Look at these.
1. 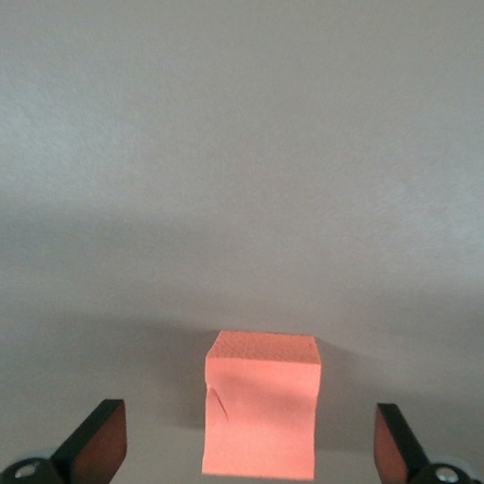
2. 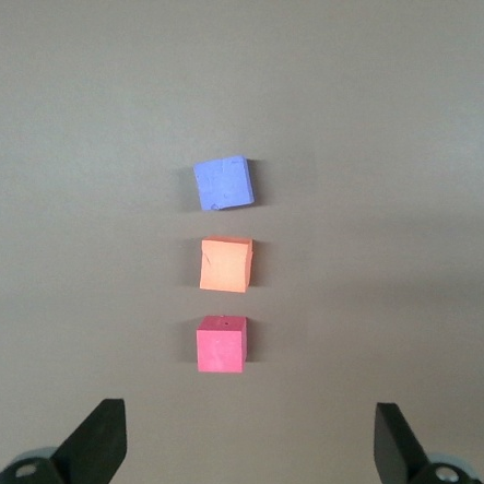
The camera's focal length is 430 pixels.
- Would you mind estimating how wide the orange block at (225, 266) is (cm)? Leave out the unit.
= 6.5
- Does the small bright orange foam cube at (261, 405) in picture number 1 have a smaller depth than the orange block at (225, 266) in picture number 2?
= Yep.
